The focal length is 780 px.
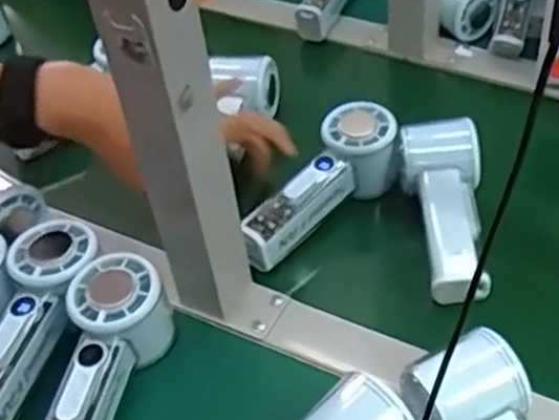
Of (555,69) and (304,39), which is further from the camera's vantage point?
(304,39)

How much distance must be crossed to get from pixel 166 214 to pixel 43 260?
3.68 inches

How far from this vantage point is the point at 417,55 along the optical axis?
0.755 meters

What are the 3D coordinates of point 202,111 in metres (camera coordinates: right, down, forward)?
(-0.043, -0.055, 0.444)

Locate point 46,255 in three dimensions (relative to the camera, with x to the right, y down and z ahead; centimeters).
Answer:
(-15.3, 3.0, 53.8)

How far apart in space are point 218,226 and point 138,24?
161 millimetres

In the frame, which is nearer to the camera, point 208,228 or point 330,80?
point 208,228

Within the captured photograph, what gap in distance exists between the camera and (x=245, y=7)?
0.916 m

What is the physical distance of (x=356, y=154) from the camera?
59.9cm

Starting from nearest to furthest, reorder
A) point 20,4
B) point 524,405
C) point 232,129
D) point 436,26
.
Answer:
point 524,405 → point 232,129 → point 436,26 → point 20,4

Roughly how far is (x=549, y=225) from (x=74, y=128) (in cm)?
48.0

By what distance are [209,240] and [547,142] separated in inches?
15.99

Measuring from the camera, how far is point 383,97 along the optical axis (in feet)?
2.635

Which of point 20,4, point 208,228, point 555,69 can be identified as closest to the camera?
point 208,228

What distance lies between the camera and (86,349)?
1.612 feet

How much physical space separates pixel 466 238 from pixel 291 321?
0.450ft

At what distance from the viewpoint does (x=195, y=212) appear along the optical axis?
485 millimetres

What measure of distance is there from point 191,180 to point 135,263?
3.43 inches

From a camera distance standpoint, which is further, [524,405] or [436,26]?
[436,26]

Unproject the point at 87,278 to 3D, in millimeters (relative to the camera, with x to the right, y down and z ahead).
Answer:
(-121, 43, 517)

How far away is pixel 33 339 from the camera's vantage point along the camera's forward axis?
509mm

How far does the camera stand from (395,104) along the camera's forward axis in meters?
0.803

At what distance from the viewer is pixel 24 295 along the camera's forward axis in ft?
1.721
